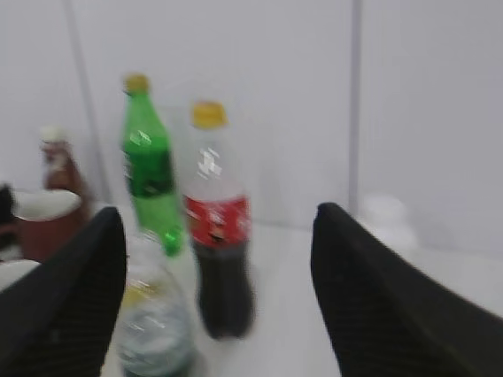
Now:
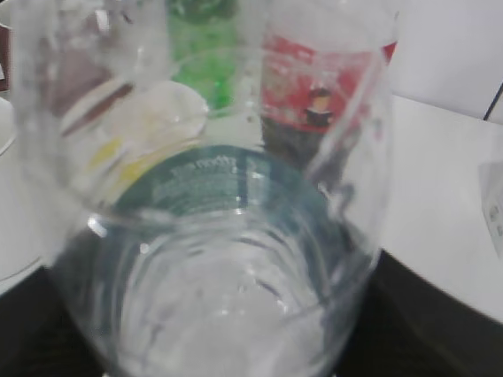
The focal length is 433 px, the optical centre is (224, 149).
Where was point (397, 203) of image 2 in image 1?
[289, 275]
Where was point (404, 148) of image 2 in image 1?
[292, 243]
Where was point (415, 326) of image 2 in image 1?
on the gripper
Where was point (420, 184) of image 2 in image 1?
[302, 262]
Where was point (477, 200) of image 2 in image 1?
hidden
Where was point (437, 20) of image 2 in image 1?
[297, 163]
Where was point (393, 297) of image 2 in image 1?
on the gripper
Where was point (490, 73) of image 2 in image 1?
[336, 190]
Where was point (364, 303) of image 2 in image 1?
on the gripper
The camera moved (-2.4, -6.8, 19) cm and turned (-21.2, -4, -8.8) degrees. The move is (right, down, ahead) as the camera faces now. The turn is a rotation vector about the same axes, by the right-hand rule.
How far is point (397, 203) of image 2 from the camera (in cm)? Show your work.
In image 1: (289, 275)
Lens distortion: small
Corrected for the turn = (289, 275) rotated by (21.2, 4, 8.8) degrees = (310, 123)
Parallax in x = 310 − 397 = -87 px
Pixels from centre = 310 − 224 = 86 px
Depth = (focal length × move right − pixels from centre × move ahead) ÷ parallax = (433 × (-2.4) − 86 × 19) ÷ (-87) = (-1039.2 − 1634) ÷ (-87) = -2673.2 ÷ (-87) = 30.7 cm
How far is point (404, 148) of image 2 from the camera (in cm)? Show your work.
In image 1: (292, 243)
Lens distortion: small
Corrected for the turn = (292, 243) rotated by (21.2, 4, 8.8) degrees = (319, 93)
Parallax in x = 319 − 404 = -85 px
Pixels from centre = 319 − 224 = 95 px
Depth = (focal length × move right − pixels from centre × move ahead) ÷ parallax = (433 × (-2.4) − 95 × 19) ÷ (-85) = (-1039.2 − 1805) ÷ (-85) = -2844.2 ÷ (-85) = 33.5 cm
